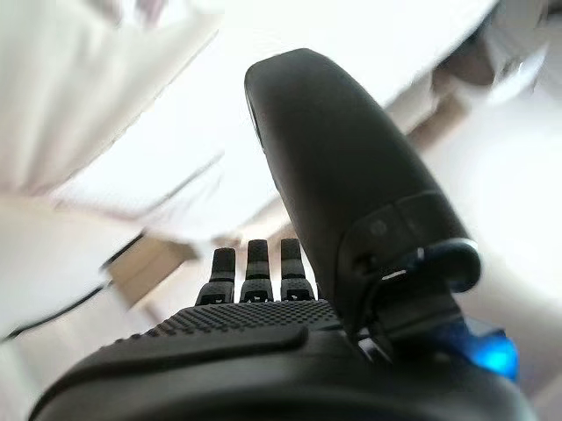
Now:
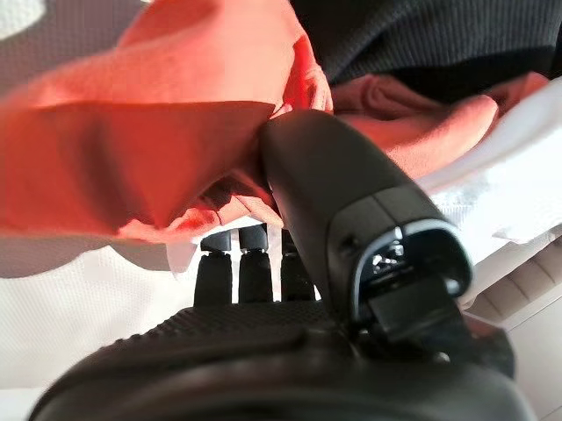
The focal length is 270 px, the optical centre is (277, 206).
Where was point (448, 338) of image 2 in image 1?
on the gripper
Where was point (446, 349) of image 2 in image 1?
on the gripper
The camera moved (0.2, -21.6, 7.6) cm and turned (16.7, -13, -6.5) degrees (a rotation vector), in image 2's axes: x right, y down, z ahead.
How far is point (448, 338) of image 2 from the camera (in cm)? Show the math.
Same point in image 1: it moves with the camera, so can't triangulate
Estimated depth: about 4.6 cm
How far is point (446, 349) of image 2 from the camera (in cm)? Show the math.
Same point in image 1: it moves with the camera, so can't triangulate
Estimated depth: about 4.6 cm
